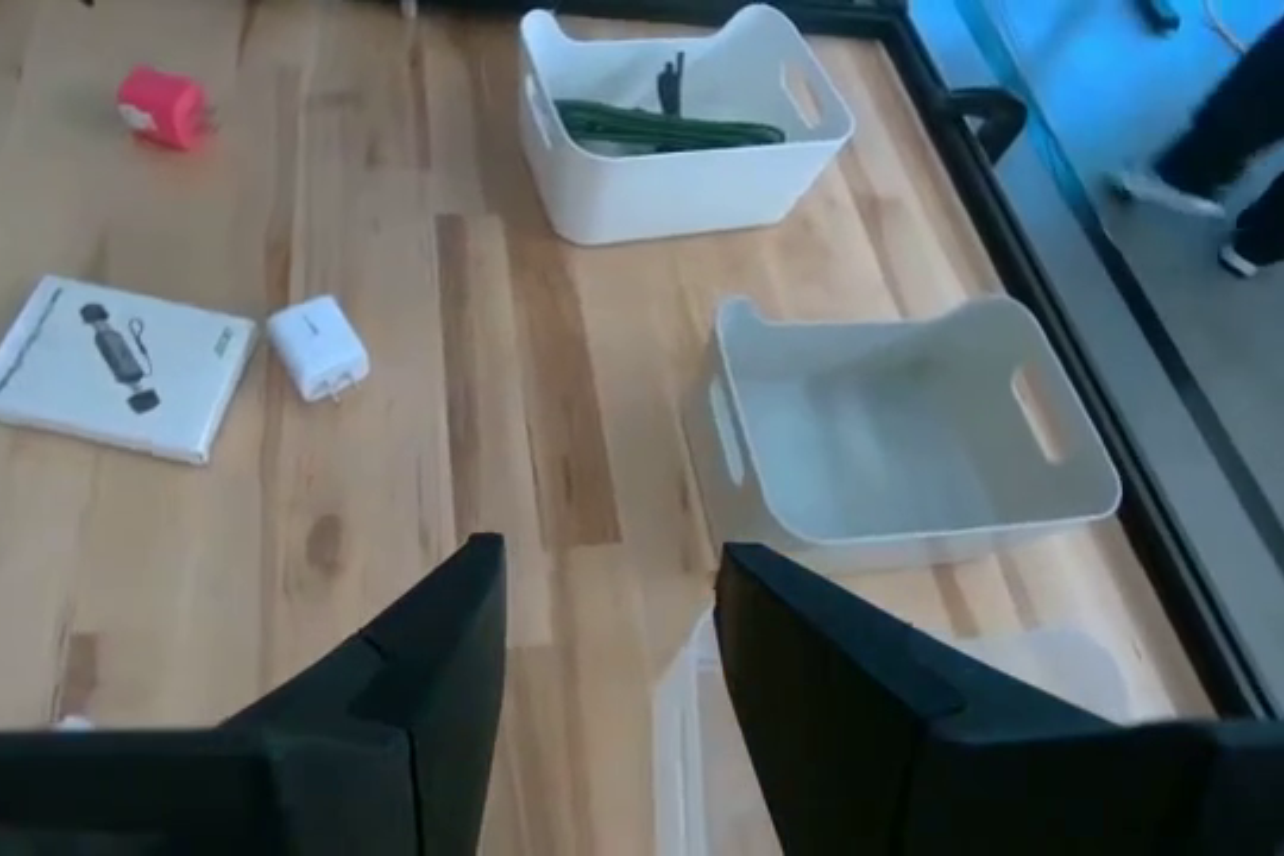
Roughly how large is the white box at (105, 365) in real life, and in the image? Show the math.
Actual size ≈ 11.8 cm
Edge pixels: (1, 342), (231, 393)
Size in pixels = √((231 − 1)² + (393 − 342)²) = 236 px
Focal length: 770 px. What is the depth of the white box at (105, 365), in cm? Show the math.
Distance = focal length × actual size / size in pixels = 770 × 11.8 / 236 = 38.5 cm
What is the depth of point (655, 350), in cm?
47.7
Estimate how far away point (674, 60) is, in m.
0.537
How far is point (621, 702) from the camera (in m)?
0.373
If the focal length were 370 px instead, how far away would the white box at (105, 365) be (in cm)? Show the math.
Distance = focal length × actual size / size in pixels = 370 × 11.8 / 236 = 18.5 cm
